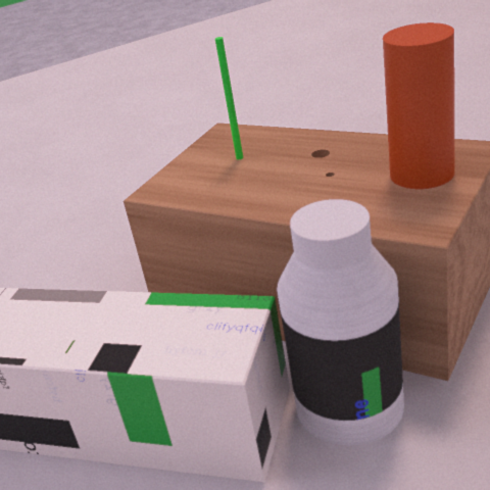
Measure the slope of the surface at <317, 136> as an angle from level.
0 degrees
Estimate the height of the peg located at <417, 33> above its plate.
7 cm
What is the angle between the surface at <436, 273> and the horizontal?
90 degrees
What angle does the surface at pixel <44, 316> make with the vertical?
90 degrees
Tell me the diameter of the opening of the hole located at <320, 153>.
1 cm
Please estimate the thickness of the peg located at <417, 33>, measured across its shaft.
3 cm
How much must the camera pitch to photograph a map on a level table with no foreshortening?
58 degrees
